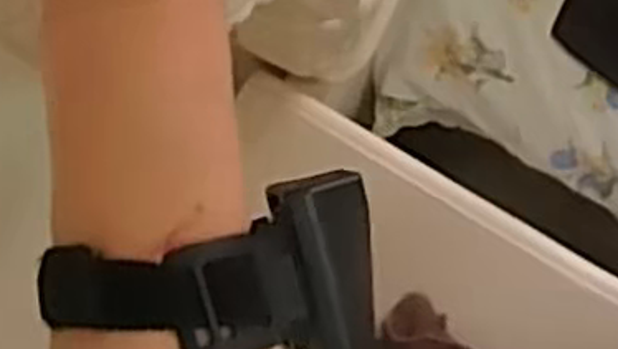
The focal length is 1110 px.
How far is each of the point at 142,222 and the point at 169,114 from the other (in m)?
0.032

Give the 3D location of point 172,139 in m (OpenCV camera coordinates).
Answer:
(-0.039, -0.010, 0.324)

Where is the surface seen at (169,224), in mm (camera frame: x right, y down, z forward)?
(-40, 14, 320)

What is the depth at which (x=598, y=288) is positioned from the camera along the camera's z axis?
791mm

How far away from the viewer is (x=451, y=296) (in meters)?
0.817

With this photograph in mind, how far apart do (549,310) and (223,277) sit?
0.521 metres

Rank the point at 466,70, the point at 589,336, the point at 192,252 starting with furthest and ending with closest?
the point at 466,70
the point at 589,336
the point at 192,252

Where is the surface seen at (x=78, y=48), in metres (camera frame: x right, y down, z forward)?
(-0.066, -0.036, 0.324)

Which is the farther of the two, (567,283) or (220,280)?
(567,283)

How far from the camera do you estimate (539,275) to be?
79.7cm

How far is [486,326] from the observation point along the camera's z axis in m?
0.812

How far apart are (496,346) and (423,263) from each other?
0.081m

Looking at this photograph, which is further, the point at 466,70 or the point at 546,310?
the point at 466,70

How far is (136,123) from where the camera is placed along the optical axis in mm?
324

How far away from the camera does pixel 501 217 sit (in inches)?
31.91

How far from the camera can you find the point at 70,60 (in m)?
0.326

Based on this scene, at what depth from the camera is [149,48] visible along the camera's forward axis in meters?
0.324

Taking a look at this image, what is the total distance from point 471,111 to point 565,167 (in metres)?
0.094

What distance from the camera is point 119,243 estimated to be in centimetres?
31.7

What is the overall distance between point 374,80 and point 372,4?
21.0 centimetres

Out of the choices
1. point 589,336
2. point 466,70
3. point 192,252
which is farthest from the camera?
point 466,70

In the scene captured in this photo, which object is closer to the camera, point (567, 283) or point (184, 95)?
point (184, 95)

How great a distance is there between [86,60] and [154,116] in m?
0.025
